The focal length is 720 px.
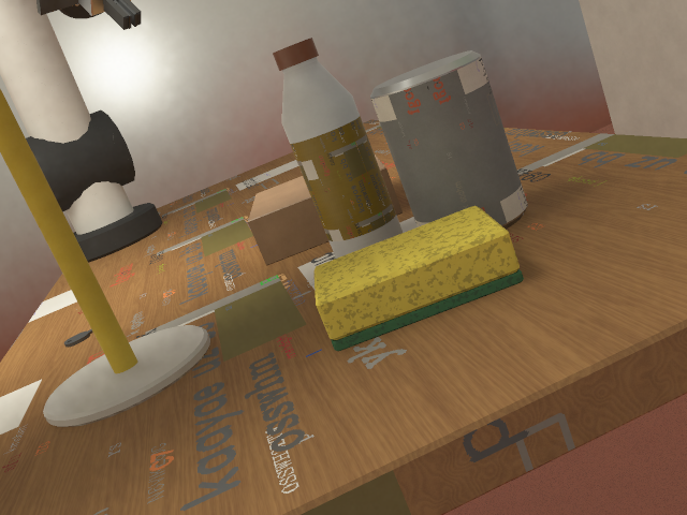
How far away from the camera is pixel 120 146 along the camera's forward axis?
3.213ft

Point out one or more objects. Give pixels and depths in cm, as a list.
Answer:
- bottle (334,152): 50.2 cm
- sponge (414,276): 36.8 cm
- can (450,141): 43.8 cm

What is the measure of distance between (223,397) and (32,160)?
18.0 centimetres

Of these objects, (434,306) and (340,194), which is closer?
(434,306)

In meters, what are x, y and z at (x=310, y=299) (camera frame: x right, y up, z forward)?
(-0.021, -0.028, 0.475)

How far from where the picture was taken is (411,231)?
1.400 feet

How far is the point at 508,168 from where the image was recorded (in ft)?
1.497

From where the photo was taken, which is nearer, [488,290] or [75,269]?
[488,290]

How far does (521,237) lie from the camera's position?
0.436 metres

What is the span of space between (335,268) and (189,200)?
83.5 cm

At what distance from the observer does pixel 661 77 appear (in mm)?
2008

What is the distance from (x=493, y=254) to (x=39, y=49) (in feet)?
2.485

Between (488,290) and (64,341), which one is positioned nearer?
(488,290)

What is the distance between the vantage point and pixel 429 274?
0.368 m

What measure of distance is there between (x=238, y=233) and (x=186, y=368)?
0.360 meters

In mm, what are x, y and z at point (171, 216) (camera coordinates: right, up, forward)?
(-262, 63, 1101)

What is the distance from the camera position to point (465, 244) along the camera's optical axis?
14.50 inches

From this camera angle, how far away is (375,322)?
0.373 metres
